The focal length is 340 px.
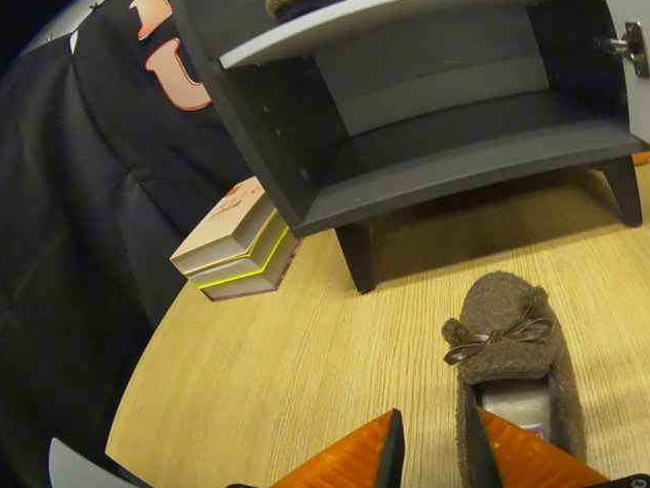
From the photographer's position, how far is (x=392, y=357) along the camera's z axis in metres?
0.26

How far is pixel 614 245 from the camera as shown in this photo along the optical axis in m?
0.22

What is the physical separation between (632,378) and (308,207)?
0.31 m

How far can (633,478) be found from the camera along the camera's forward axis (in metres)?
0.04

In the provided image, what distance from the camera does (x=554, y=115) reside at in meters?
0.27

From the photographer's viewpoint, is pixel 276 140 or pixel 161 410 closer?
pixel 276 140

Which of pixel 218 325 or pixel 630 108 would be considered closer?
pixel 630 108

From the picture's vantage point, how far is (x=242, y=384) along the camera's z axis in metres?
0.34

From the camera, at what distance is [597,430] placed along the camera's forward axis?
0.12 metres

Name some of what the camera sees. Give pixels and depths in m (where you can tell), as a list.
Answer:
- brown fuzzy slipper (509, 347)
- dark shoe cabinet (430, 171): 0.274 m
- black cloth wall (58, 200)
- wooden table (254, 389): 0.322 m

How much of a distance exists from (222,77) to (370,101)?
0.27m

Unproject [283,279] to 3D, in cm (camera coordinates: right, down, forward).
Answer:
(-6.0, 5.5, 47.5)

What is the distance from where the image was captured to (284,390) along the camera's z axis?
0.981 ft

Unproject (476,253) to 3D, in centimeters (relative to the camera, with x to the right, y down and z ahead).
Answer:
(15.1, 0.9, 31.6)

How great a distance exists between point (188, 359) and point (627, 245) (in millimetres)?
562

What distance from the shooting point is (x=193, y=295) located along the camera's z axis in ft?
2.04

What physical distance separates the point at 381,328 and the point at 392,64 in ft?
1.33

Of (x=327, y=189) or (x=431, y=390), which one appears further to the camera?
(x=327, y=189)
